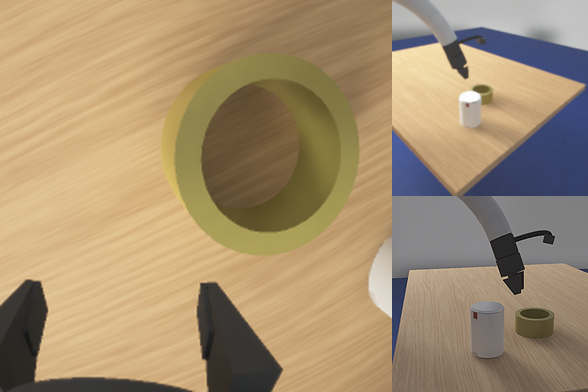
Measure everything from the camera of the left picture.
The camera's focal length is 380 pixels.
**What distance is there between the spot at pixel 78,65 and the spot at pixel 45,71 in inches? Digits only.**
0.8

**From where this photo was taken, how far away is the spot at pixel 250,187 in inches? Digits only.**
9.3

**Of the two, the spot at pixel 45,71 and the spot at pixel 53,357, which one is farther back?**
spot at pixel 53,357

